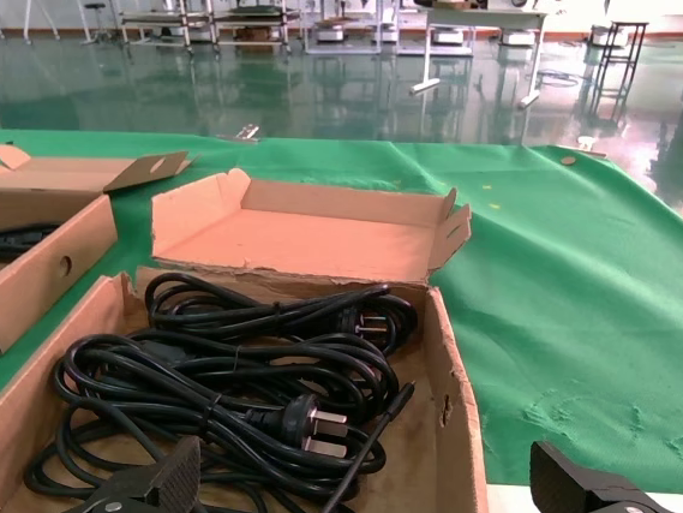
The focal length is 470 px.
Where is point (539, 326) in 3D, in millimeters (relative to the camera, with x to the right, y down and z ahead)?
(153, 54, 359)

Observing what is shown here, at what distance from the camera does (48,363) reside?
0.906ft

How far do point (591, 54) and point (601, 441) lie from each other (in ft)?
15.598

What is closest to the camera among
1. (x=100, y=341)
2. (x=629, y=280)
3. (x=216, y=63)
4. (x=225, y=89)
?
(x=100, y=341)

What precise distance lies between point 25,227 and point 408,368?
391mm

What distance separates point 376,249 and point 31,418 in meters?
0.283

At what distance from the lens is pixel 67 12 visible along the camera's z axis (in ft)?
17.478

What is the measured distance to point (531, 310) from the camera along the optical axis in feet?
1.229

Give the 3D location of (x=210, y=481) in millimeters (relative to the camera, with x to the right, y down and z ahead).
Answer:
(-68, 118, 245)

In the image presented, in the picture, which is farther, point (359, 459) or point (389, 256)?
point (389, 256)

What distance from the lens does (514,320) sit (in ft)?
1.197

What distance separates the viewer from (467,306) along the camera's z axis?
0.378m

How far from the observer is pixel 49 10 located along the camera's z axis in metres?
5.326

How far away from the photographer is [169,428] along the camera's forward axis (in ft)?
0.878

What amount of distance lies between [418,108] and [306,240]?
298.9cm

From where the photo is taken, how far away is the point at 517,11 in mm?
2598

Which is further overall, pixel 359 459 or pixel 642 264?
pixel 642 264
